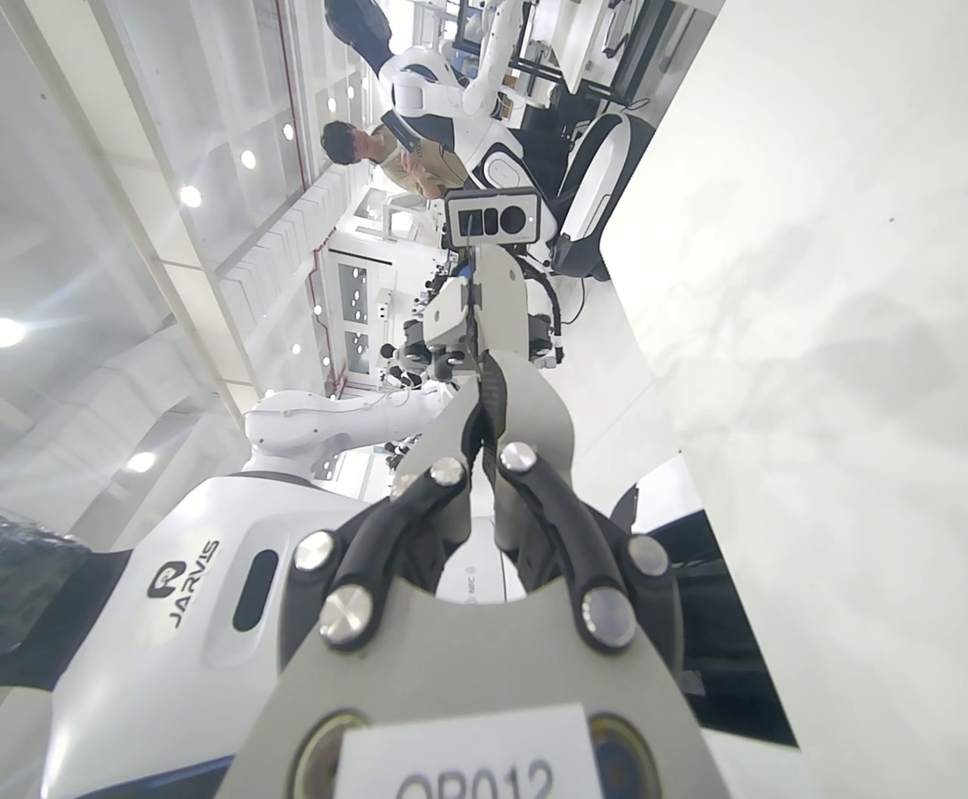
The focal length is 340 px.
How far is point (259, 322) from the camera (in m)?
3.798
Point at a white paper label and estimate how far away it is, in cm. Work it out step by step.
Position in the image: (539, 753)
Endpoints: (341, 751), (592, 751)
Size in pixels = 592 - 341 = 251 px
True size: about 3.3 cm
Distance = focal length * true size / size in pixels = 340 * 3.3 / 251 = 4.5 cm
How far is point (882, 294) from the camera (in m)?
0.184
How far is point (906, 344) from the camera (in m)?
0.171
